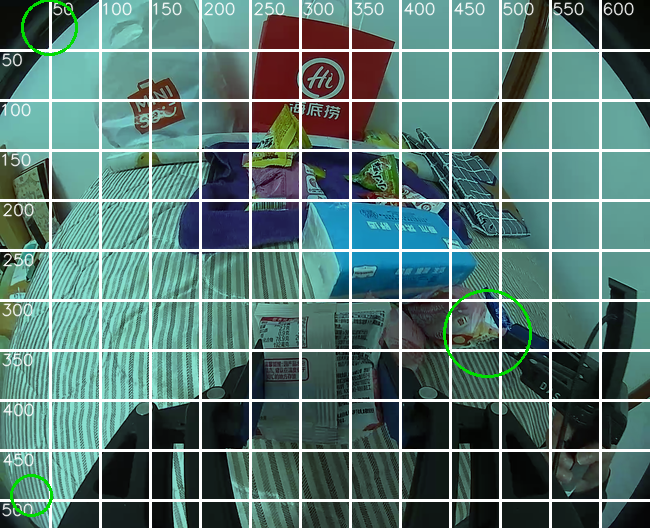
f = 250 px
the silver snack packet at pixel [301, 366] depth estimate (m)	0.09
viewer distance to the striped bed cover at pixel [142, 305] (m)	0.17
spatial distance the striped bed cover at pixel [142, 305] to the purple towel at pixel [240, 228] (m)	0.11
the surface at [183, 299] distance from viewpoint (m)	0.19
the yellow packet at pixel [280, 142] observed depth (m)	0.23
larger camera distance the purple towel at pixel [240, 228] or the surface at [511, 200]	surface at [511, 200]
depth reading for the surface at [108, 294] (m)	0.17
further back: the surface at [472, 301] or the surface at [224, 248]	surface at [224, 248]
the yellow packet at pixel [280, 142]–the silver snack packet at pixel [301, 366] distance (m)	0.23
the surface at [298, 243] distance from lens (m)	0.25
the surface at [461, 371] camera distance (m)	0.19
